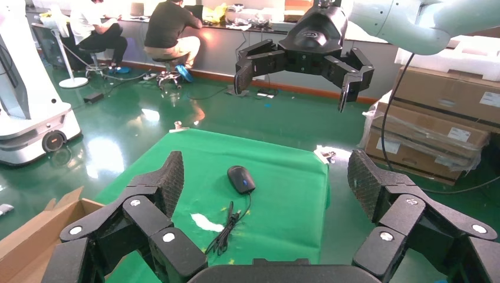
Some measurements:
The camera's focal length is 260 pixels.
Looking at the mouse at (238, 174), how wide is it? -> Approx. 6.0 centimeters.
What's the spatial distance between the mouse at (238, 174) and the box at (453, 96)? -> Approx. 176.3 centimeters.
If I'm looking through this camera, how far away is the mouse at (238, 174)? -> Approx. 73.9 centimeters.
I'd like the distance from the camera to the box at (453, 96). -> Approx. 171.8 centimeters.
